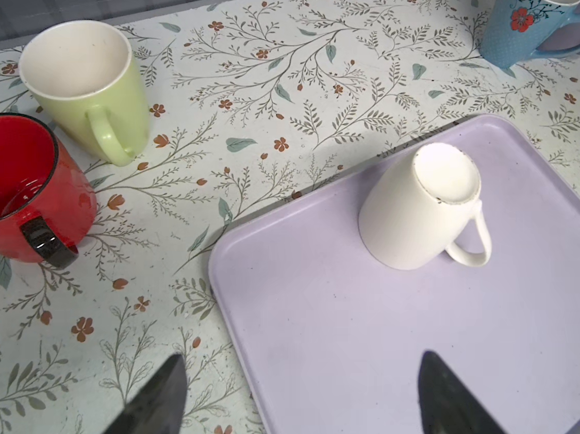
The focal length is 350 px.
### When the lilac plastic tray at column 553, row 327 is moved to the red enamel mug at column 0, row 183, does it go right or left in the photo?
Left.

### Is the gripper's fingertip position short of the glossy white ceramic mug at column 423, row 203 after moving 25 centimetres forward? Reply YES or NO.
NO.

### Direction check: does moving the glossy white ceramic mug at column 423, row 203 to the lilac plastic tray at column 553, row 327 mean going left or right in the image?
Right.

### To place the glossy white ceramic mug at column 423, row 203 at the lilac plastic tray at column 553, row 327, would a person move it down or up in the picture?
Down.

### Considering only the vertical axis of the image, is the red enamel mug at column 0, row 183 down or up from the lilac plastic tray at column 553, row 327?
Up.

